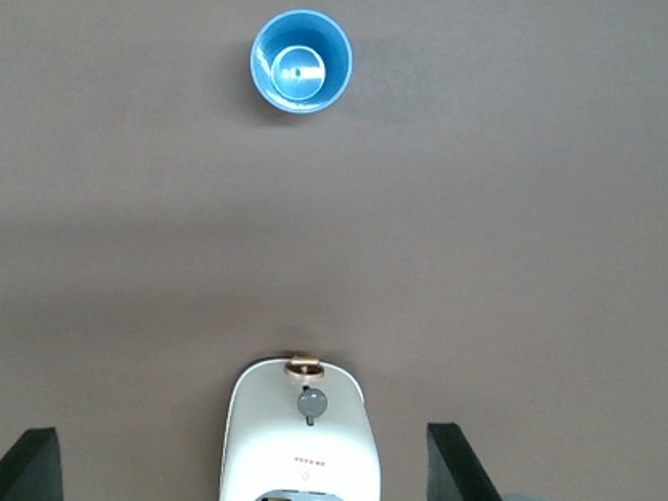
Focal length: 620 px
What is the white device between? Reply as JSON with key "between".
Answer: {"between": "the two dark gripper fingers"}
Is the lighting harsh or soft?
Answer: Soft, with faint shadows
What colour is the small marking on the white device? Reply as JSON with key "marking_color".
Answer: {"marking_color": "red"}
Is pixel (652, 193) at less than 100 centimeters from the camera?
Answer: yes
